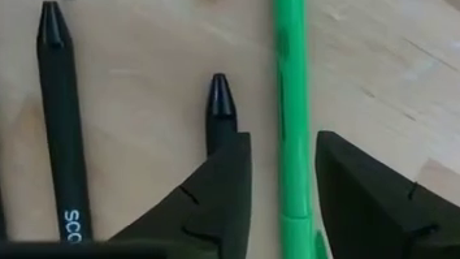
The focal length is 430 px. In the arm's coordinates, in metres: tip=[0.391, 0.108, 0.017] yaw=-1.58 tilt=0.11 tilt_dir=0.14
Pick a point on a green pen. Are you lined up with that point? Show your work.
Green pen: at (290, 85)
Spot straight below the gripper: (285, 126)
Error right in the picture ≈ 0.001 m
Error up in the picture ≈ 0.013 m
Picture right, in the arm's axes = (cos(yaw), sin(yaw)) = (cos(-1.58), sin(-1.58)) = (-0.009, -1.000)
Picture up, in the arm's axes = (-sin(yaw), cos(yaw)) = (1.000, -0.009)
Move = error right × picture right + error up × picture up = 0.001 × (-0.009, -1.000) + 0.013 × (1.000, -0.009) = (0.013, -0.001) m
Target = tip + move = (0.391, 0.108) + (0.013, -0.001) = (0.404, 0.107) m
Length of the move = √(0.013² + (-0.001)²) = 0.013 m
Lined up (within 0.02 m)? 0.013 < 0.02, so yes
